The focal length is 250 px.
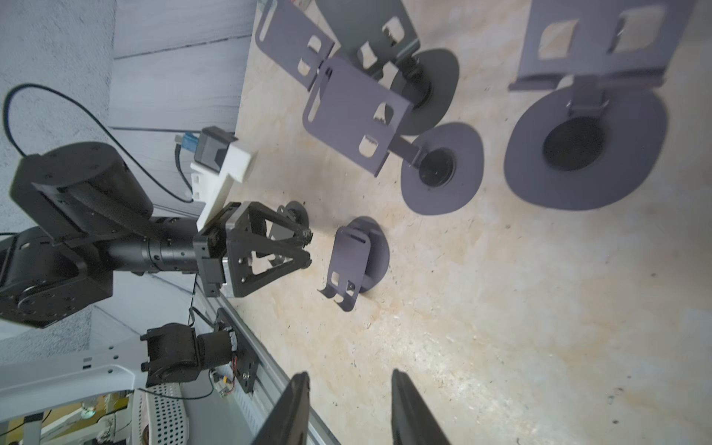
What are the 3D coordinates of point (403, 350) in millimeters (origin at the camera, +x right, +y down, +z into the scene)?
(55, 110, 258)

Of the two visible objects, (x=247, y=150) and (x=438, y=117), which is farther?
(x=438, y=117)

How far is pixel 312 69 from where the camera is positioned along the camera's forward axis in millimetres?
312

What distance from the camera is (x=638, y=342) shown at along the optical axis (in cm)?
15.1

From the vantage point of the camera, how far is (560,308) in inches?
6.95

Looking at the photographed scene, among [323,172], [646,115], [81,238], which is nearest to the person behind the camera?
[646,115]

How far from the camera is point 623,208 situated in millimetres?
159

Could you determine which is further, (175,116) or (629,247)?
(175,116)

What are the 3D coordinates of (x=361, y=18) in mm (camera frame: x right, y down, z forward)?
(9, -165, 203)

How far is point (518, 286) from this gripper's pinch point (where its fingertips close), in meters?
0.164

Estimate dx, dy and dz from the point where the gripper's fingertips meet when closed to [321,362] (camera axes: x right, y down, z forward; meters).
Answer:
(-0.040, 0.109, 0.245)

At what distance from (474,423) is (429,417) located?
187mm

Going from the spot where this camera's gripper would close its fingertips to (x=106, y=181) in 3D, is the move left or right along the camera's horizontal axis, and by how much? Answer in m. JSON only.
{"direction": "left", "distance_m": 0.192}

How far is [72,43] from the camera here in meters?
0.455

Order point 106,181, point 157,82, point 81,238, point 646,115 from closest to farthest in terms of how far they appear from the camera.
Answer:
point 646,115 → point 106,181 → point 81,238 → point 157,82

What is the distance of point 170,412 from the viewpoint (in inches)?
24.64

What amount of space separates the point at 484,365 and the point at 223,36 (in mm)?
791

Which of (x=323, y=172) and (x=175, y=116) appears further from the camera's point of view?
(x=175, y=116)

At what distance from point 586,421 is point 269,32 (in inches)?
17.11

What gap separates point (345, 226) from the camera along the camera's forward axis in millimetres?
300

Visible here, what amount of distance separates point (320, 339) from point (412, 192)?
0.221 m

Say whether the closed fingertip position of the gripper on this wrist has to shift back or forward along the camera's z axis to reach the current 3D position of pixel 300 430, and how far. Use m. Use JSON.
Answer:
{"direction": "back", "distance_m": 0.019}

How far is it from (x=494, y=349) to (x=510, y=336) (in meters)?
0.016

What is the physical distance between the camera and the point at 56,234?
20.7 centimetres

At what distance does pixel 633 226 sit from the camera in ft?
0.510

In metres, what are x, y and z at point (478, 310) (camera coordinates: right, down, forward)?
(0.109, 0.059, 0.212)

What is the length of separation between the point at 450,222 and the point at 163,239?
27.5 centimetres
